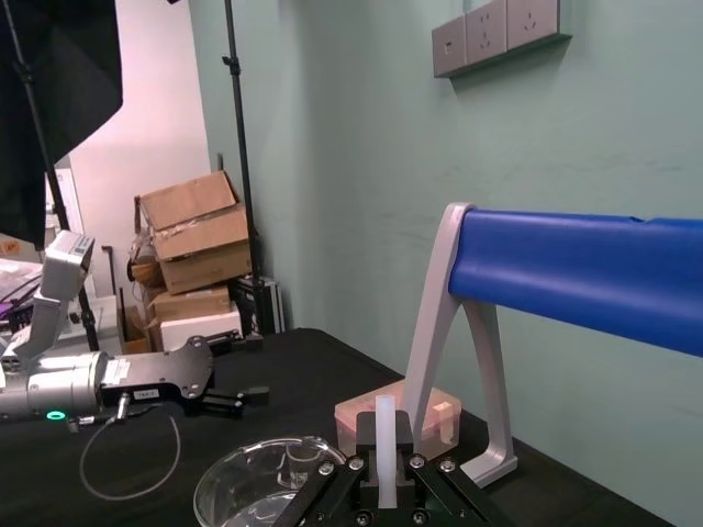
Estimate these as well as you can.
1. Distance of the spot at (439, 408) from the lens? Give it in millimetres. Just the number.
454
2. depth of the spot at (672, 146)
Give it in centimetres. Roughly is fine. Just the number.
54
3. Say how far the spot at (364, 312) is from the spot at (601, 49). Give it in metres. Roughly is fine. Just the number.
0.85
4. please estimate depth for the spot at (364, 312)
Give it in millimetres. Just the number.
1258
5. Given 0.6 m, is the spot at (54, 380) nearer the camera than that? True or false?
true
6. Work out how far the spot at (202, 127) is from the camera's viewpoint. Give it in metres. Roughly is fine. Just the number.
2.44
